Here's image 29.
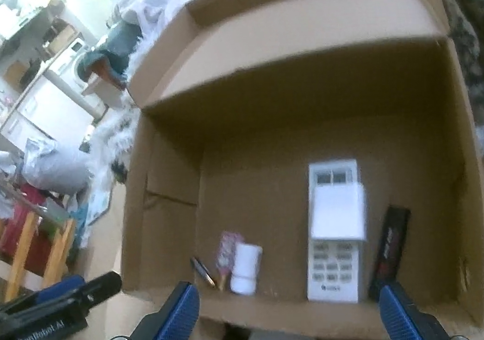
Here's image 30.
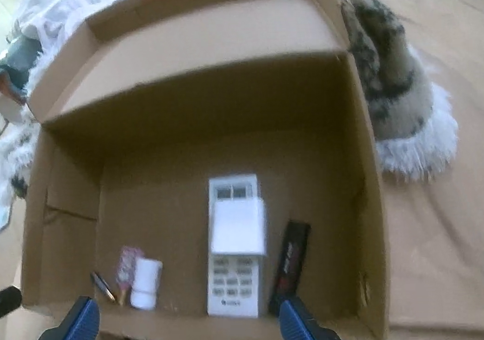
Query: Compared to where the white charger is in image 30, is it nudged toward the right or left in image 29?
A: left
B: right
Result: B
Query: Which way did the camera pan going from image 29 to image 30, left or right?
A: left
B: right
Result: B
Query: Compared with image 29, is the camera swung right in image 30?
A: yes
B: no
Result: A
